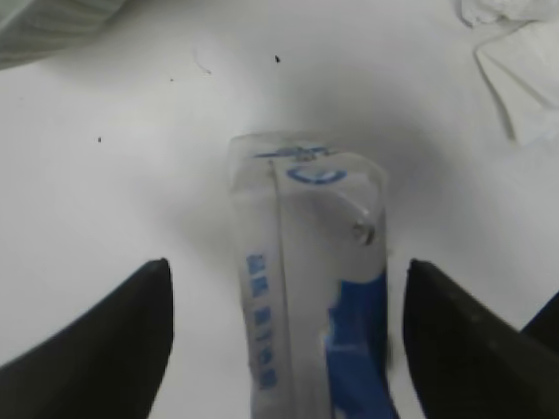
What is the two-direction offset between the gripper axis and the milk?
Right 0.4 centimeters / up 1.3 centimeters.
